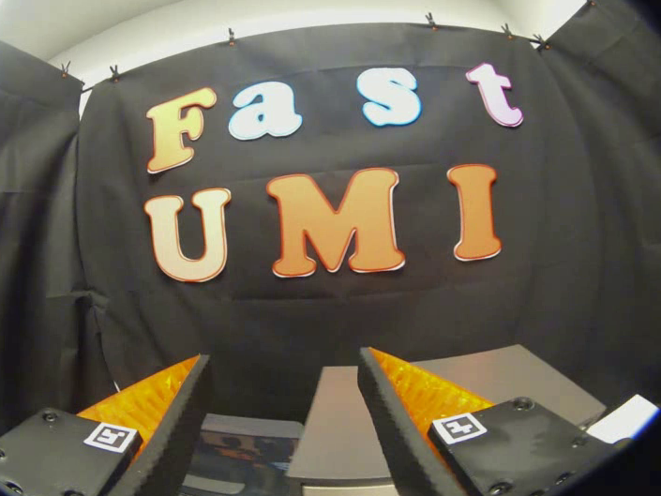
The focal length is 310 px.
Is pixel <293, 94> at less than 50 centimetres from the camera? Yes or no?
no
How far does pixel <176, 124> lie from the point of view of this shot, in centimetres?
about 90.0 centimetres
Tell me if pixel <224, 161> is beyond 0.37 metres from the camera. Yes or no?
yes
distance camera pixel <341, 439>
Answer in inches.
about 13.1 inches
